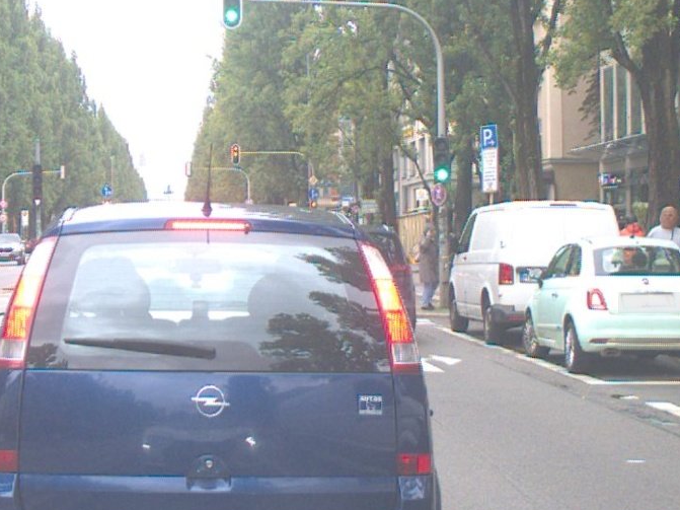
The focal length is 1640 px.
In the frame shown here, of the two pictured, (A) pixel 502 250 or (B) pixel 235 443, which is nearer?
(B) pixel 235 443

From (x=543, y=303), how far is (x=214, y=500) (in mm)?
15486

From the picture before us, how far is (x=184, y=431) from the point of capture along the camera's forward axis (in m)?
5.29

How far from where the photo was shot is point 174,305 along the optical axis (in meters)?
5.38

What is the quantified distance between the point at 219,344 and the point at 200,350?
17 centimetres

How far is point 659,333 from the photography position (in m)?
18.6

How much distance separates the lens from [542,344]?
21.0 meters

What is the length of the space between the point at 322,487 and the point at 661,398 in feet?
35.9

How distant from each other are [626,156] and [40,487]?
2255 inches

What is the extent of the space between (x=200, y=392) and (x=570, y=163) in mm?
68793

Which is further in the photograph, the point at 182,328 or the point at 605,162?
the point at 605,162

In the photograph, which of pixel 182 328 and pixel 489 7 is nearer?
pixel 182 328

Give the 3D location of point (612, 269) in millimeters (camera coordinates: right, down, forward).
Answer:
(3040, 152, 18668)

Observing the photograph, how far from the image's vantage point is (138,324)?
18.0 feet

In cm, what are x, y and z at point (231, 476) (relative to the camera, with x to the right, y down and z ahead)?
(-35, 68, 526)

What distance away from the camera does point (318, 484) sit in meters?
5.34

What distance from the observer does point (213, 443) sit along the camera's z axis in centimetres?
530

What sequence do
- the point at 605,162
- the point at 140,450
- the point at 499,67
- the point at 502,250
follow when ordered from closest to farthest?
1. the point at 140,450
2. the point at 502,250
3. the point at 499,67
4. the point at 605,162

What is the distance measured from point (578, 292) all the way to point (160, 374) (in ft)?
46.0

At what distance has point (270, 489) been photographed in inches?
209

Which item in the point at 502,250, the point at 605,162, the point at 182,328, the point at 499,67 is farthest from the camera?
the point at 605,162

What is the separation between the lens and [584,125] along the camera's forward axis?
240 feet

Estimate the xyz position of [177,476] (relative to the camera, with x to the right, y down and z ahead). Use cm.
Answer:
(-52, 68, 526)
